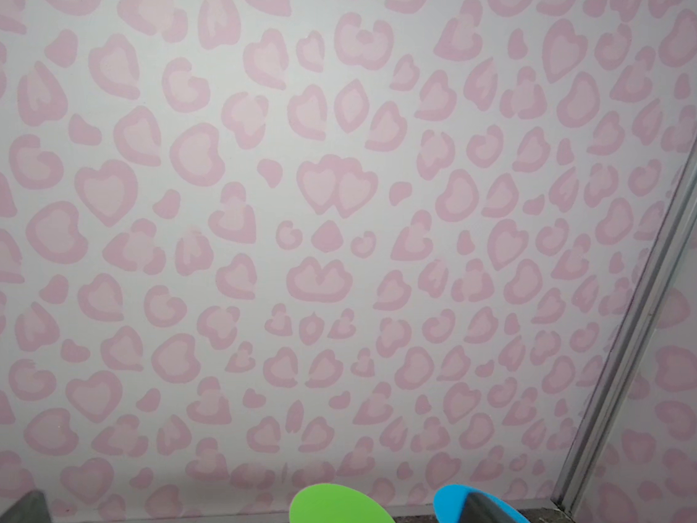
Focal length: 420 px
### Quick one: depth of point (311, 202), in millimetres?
About 581 millimetres.

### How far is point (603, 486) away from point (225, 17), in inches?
About 39.5 inches.

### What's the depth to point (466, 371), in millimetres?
Point (466, 371) sits about 772 millimetres away.

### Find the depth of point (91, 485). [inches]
Point (91, 485) sits about 20.8 inches away.

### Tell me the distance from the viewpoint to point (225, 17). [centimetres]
I'd say 48.1 centimetres.

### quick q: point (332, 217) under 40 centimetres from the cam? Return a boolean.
False

